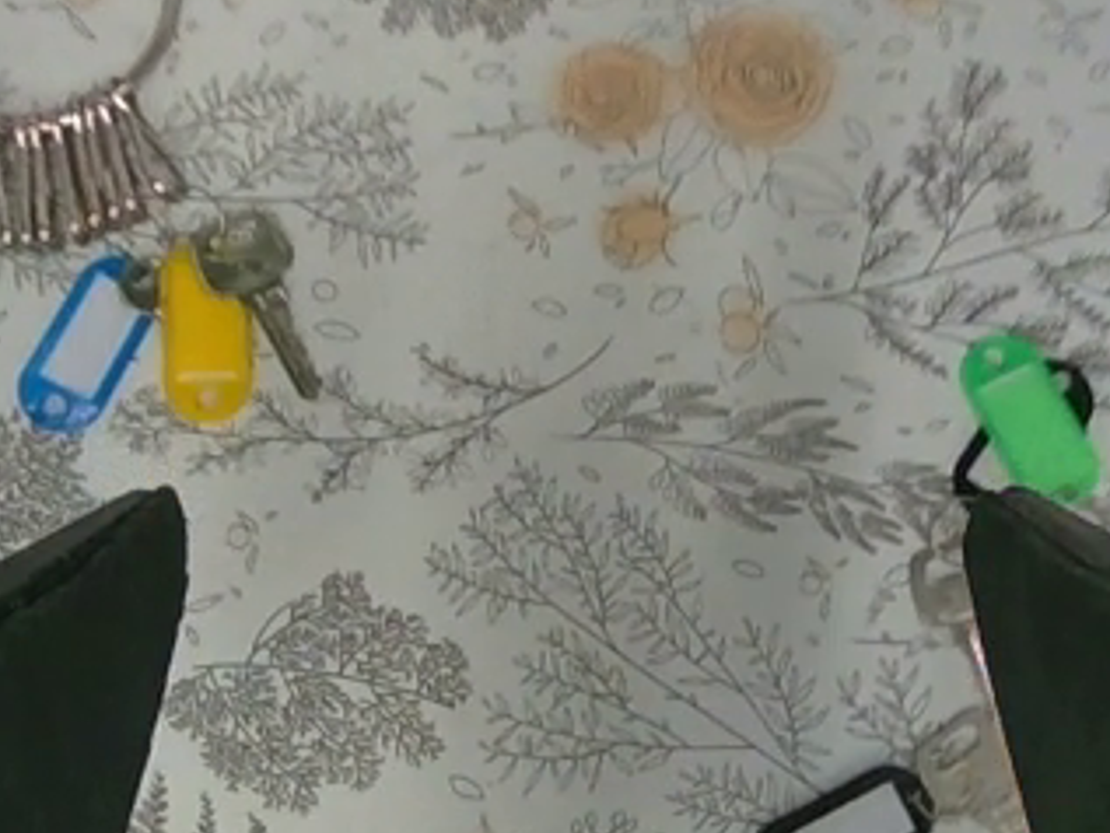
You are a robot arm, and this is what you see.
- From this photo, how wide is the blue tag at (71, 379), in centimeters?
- Probably around 2.3 centimeters.
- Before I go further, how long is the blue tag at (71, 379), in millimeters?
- Around 41 millimeters, longest side.
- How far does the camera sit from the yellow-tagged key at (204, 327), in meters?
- The depth is 0.352 meters.
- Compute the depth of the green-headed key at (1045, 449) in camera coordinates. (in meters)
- 0.354 meters from the camera.
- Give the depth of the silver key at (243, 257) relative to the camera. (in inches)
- Estimated at 14.1 inches.
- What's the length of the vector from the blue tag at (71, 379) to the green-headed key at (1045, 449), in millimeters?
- Around 251 millimeters, point to point.
